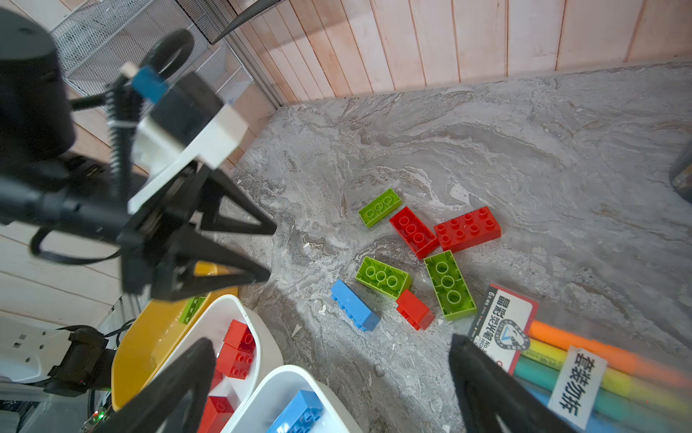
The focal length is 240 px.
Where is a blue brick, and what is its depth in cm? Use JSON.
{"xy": [359, 313], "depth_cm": 28.6}
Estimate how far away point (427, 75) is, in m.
0.511
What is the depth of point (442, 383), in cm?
23.8
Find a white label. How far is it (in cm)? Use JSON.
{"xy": [582, 372], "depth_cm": 18.5}
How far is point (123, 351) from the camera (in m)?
0.456
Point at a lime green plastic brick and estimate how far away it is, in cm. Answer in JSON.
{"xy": [457, 304], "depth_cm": 25.0}
